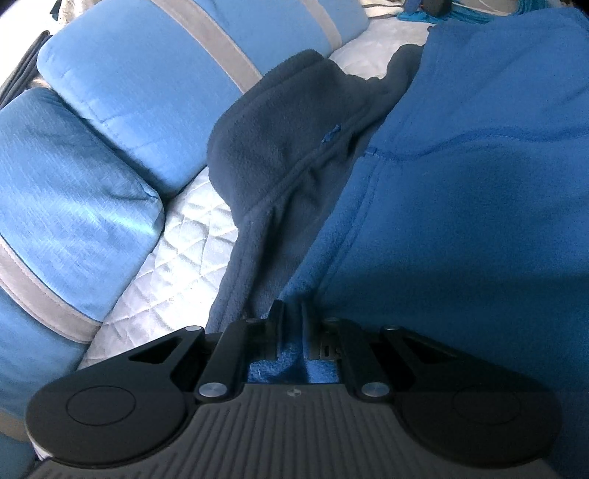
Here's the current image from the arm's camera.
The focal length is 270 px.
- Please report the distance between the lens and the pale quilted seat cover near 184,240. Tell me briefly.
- The camera is separated from the pale quilted seat cover near 184,240 by 27.0 cm.
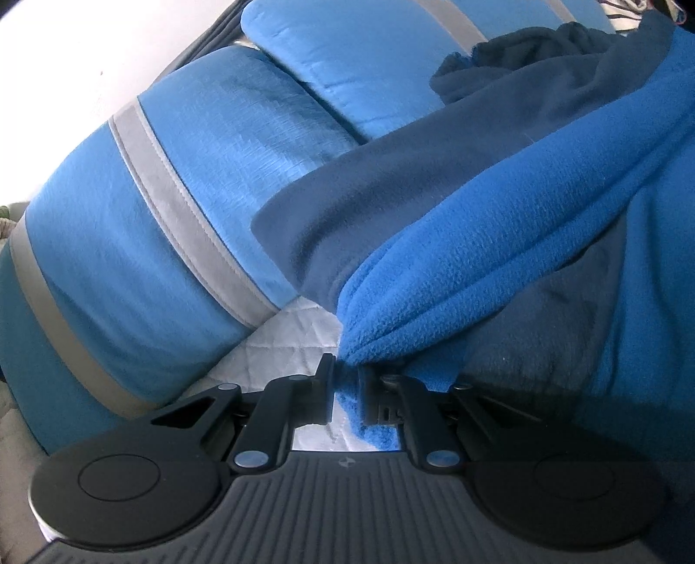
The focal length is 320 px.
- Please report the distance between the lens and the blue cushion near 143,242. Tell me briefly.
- The camera is separated from the blue cushion near 143,242 by 26.4 cm.
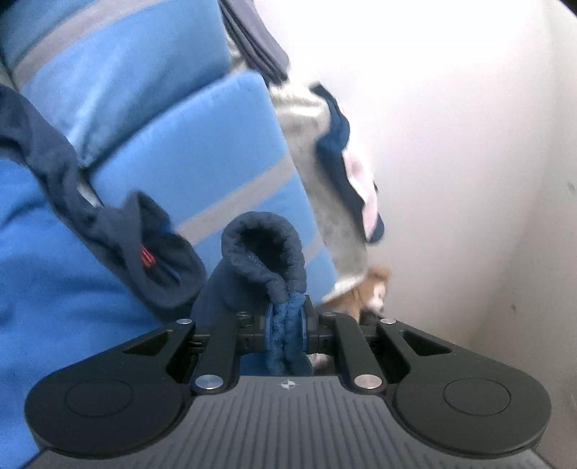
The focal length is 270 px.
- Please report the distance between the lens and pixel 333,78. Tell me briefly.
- The camera is separated from pixel 333,78 by 62.9 cm.
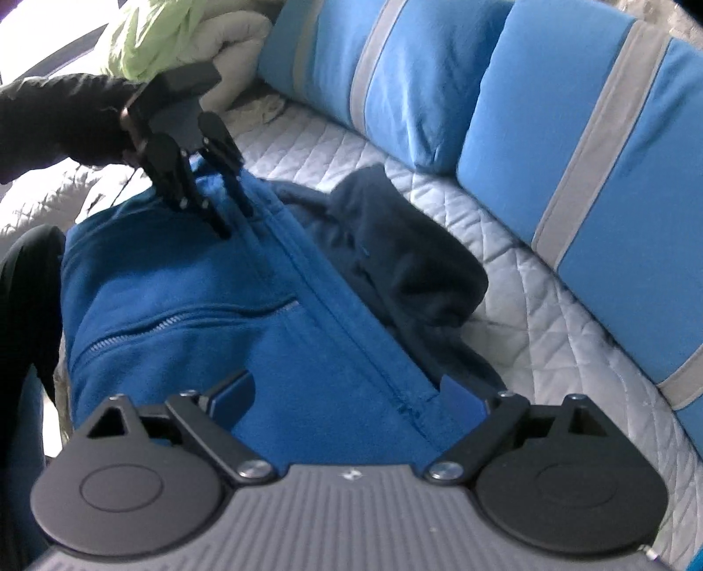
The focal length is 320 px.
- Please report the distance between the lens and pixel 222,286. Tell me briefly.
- The camera is separated from pixel 222,286 by 27.6 cm.
